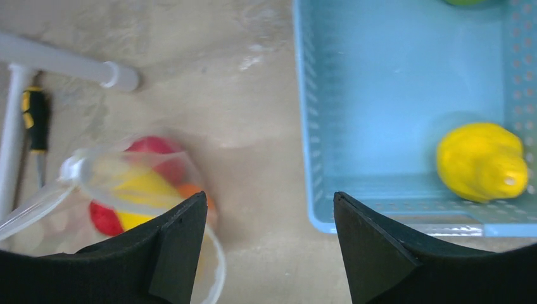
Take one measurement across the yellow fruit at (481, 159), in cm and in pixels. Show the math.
Actual span ≈ 7.3 cm
Edge pixels: (475, 123), (488, 201)
Span in pixels = √((488 - 475)² + (201 - 123)²) = 79 px
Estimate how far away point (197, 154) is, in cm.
38.1
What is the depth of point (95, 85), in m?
0.419
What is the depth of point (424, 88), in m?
0.304
